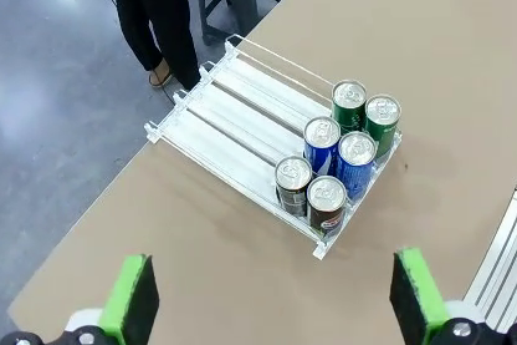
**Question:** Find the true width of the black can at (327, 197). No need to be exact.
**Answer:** 5 centimetres

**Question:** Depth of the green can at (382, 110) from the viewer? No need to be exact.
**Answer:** 63 centimetres

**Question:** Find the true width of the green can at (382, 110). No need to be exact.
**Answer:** 5 centimetres

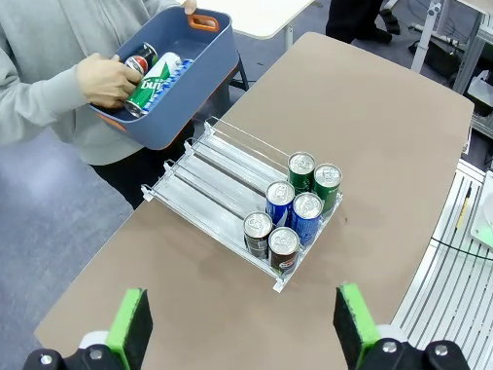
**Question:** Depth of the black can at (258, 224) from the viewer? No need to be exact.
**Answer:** 61 centimetres

